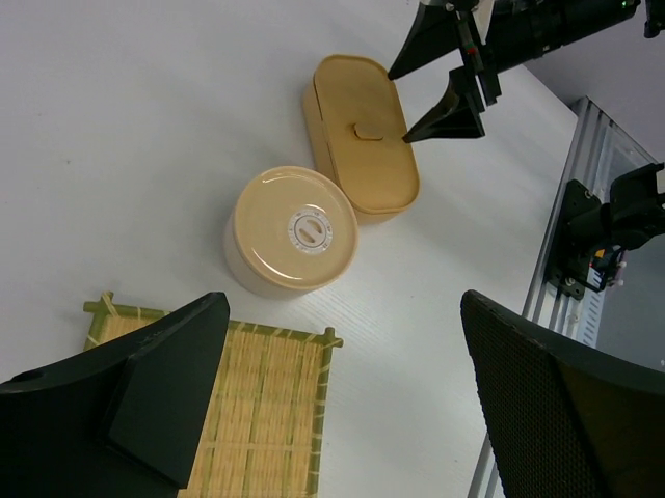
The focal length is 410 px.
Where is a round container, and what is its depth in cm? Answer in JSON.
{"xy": [292, 227], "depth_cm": 36.0}
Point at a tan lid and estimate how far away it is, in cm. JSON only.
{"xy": [375, 168], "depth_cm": 44.2}
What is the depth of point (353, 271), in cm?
45.1
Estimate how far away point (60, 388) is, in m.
0.065
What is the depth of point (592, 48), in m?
0.686
